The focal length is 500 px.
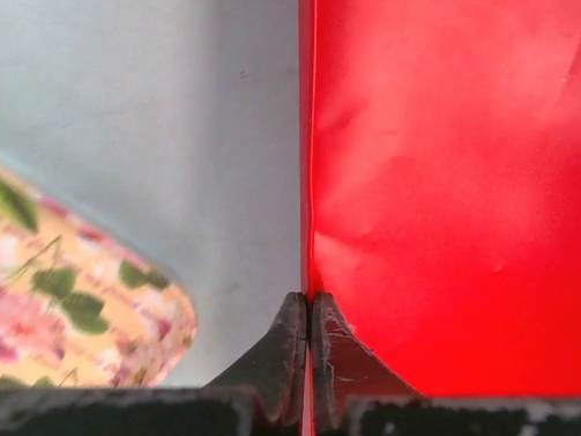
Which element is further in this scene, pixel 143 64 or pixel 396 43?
pixel 143 64

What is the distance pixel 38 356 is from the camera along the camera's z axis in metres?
0.225

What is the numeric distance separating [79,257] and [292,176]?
0.093 metres

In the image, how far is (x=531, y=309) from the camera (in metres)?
0.195

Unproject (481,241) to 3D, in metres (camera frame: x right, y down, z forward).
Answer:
(0.071, 0.009, 0.181)

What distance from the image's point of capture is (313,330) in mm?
110

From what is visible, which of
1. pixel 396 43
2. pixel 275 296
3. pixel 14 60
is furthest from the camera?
pixel 275 296

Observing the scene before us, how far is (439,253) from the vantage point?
181mm

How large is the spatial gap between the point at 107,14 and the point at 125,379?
6.09 inches

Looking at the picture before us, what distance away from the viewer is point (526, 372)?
0.207 metres

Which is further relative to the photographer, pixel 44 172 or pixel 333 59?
pixel 44 172

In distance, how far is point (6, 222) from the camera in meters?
0.197

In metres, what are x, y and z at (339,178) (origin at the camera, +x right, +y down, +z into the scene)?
(0.016, -0.013, 0.166)

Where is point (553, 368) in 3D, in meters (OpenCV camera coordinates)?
(0.116, 0.066, 0.208)

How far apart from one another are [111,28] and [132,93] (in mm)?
21

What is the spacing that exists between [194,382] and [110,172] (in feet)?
0.350

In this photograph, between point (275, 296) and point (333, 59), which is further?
point (275, 296)

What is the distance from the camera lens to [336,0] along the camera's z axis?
147 millimetres

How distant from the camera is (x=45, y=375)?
23.0cm

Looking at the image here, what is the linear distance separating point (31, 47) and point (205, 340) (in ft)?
0.433

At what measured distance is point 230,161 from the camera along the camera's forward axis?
188 millimetres

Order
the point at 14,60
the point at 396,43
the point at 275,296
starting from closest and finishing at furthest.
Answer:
the point at 396,43, the point at 14,60, the point at 275,296

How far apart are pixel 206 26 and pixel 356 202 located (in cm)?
7.7
